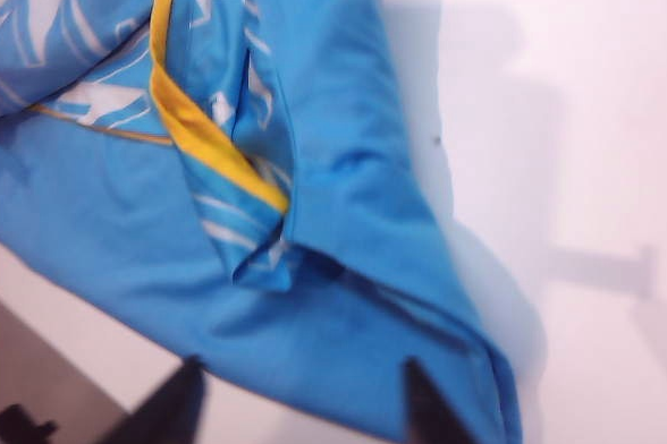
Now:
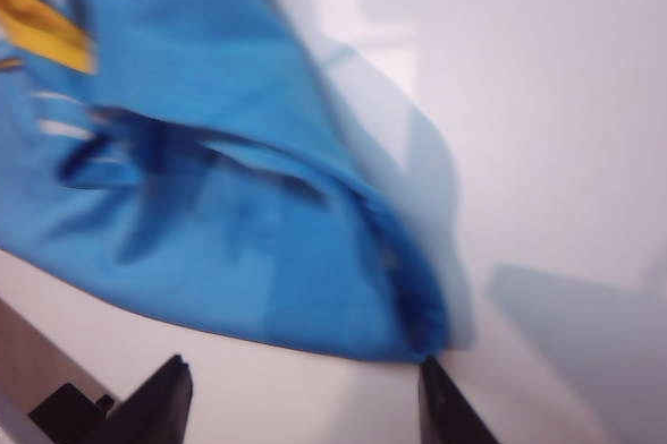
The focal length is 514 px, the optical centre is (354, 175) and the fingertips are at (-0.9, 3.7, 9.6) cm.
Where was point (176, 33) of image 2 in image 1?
[371, 213]
